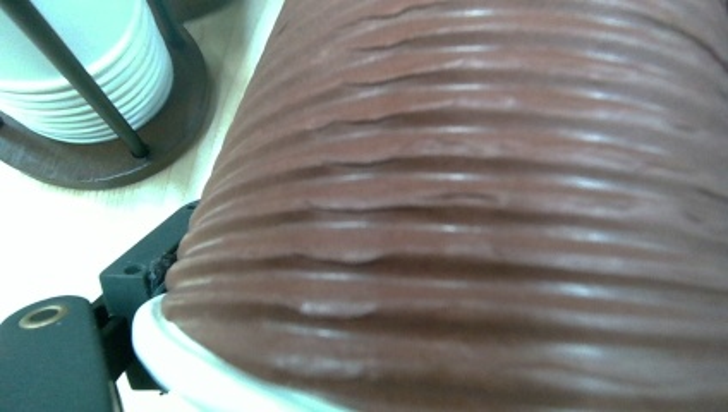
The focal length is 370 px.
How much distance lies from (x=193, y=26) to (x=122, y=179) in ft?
0.332

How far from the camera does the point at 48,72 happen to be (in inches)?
5.18

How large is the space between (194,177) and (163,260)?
137mm

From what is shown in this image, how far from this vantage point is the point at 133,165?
0.582ft

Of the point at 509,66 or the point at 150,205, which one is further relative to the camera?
the point at 150,205

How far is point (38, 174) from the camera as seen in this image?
0.170 meters

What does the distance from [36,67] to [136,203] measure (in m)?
0.072

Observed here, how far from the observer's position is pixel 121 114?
0.149m

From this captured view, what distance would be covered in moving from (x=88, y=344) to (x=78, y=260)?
0.153 m

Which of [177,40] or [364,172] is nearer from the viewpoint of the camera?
[364,172]

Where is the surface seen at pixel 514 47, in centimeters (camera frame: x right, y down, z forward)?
(1.9, -2.0, 4.6)

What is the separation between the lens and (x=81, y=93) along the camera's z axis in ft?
0.416

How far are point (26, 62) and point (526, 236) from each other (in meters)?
0.166

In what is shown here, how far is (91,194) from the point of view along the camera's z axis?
18.1 cm

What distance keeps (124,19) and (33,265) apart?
0.117 metres

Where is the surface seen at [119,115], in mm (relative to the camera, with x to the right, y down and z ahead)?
(-98, -36, 148)

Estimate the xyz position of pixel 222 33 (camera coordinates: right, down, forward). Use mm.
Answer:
(-84, -102, 219)

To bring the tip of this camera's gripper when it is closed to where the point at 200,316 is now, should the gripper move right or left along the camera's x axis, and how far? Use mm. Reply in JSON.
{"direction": "left", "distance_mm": 32}

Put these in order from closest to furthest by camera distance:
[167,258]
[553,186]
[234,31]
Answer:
1. [553,186]
2. [167,258]
3. [234,31]

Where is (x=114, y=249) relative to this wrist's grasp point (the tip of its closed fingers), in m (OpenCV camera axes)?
(-0.128, 0.013, 0.062)

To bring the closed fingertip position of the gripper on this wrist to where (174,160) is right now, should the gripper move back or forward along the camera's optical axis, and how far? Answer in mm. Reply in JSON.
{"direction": "forward", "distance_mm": 78}

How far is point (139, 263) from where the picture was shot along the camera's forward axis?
6.6 cm

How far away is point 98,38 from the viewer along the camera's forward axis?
136mm

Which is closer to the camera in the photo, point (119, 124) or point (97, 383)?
point (97, 383)

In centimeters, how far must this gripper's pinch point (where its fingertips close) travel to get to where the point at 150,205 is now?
13.6

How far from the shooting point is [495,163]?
44 mm

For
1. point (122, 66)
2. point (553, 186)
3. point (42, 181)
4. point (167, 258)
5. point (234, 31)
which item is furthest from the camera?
point (234, 31)
